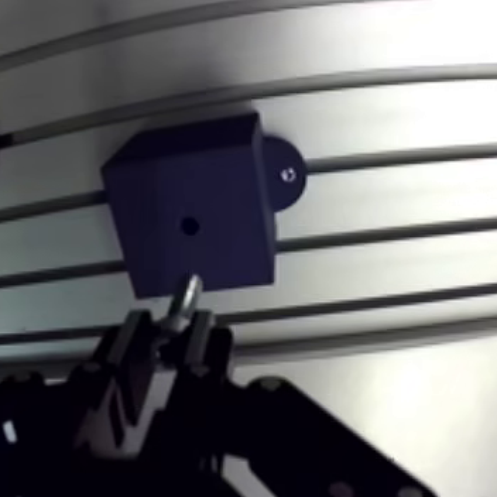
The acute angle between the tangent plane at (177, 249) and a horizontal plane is 1 degree.
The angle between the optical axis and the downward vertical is 26 degrees.
